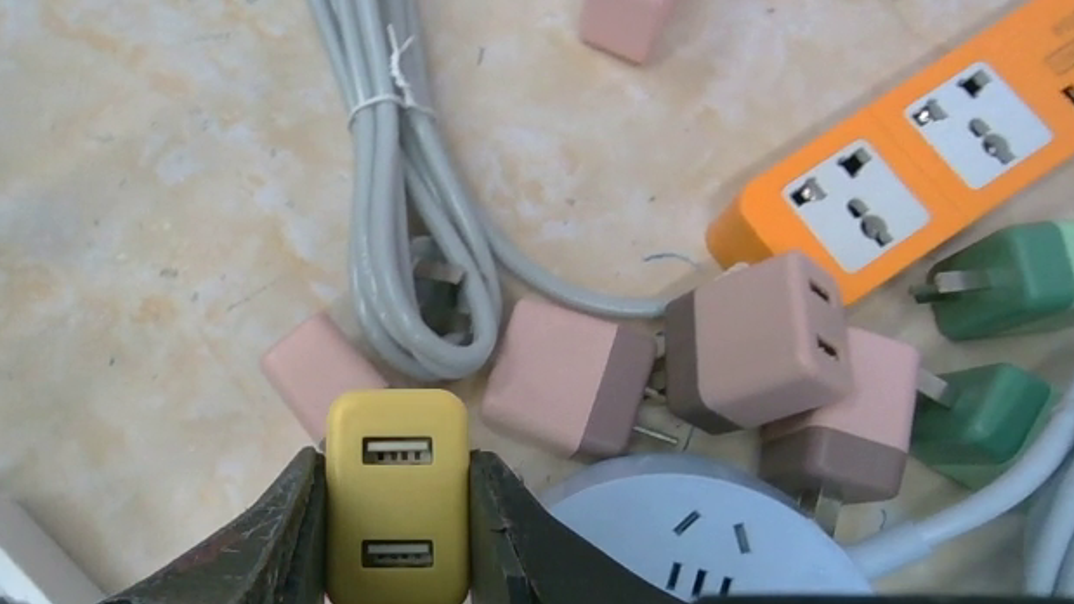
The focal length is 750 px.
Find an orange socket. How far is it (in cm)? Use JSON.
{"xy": [910, 170], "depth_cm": 23.1}
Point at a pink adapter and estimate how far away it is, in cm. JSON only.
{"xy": [613, 7], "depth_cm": 25.5}
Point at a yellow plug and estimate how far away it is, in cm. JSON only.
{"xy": [392, 427], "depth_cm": 13.3}
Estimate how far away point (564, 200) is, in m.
0.265
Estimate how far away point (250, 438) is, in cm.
25.1
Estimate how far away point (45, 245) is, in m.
0.269
